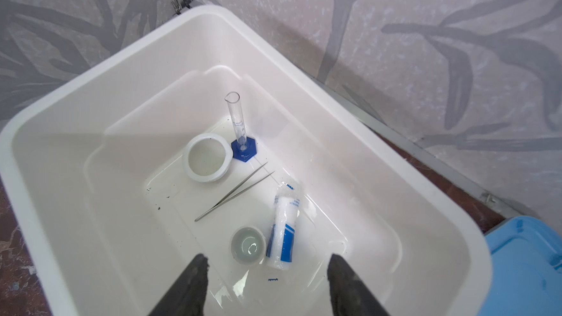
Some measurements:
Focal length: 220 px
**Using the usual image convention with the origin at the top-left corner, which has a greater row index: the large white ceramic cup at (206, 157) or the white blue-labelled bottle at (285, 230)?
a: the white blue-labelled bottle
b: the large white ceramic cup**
a

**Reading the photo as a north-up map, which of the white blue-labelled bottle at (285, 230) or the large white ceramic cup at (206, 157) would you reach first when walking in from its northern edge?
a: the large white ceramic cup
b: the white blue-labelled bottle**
a

